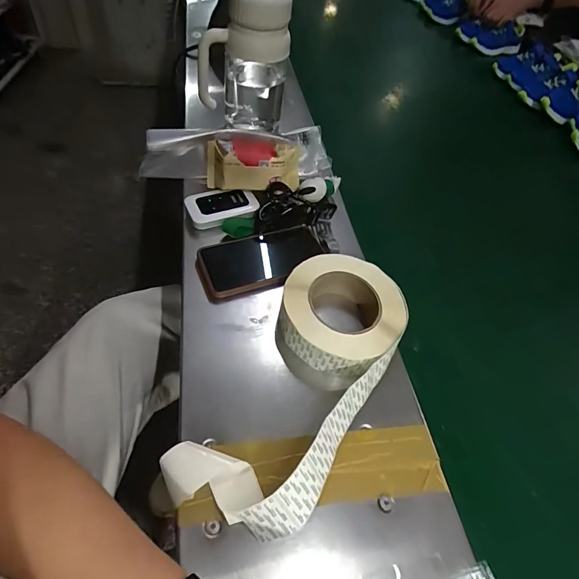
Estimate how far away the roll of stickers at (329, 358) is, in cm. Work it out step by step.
Opposite edges: (363, 260), (228, 523)
Real span: about 29.6 cm
Apparent span = sqrt((363 - 228)^2 + (523 - 260)^2) = 296 px
Focal length: about 380 px
Depth = focal length * real span / apparent span = 380 * 29.6 / 296 = 38.0 cm
